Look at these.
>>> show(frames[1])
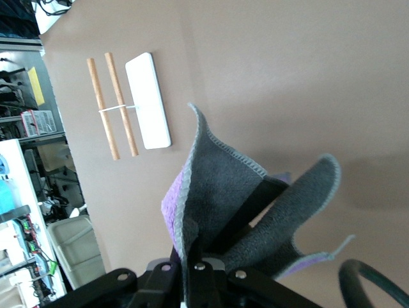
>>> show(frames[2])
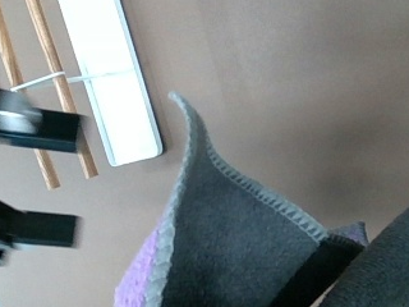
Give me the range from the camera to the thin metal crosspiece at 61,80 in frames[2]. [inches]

22.5 inches

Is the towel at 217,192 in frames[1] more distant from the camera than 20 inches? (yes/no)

no

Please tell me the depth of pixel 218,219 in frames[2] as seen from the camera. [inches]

7.1 inches

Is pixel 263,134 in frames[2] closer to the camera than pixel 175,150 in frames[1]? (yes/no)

yes

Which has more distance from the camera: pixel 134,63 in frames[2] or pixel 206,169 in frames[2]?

pixel 134,63 in frames[2]

